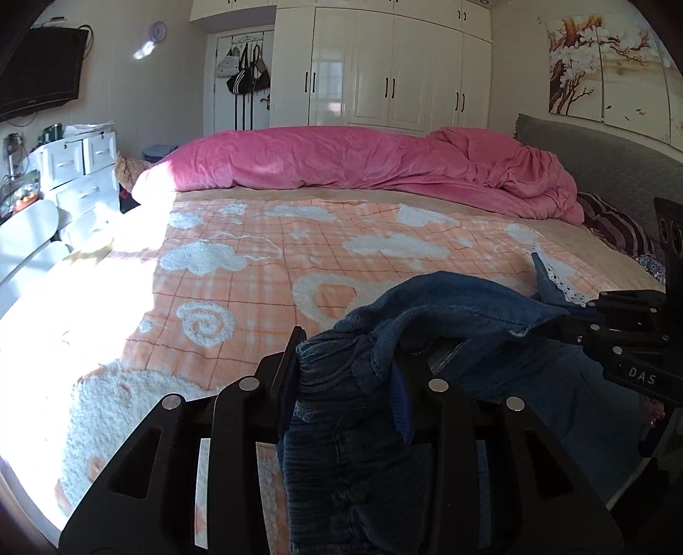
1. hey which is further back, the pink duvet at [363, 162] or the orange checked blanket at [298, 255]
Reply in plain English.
The pink duvet is farther.
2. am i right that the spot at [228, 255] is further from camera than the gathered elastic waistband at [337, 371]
yes
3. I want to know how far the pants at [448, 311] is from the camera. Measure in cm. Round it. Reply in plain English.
Its depth is about 12 centimetres.
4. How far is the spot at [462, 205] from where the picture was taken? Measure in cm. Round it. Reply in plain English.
It's about 75 centimetres away.
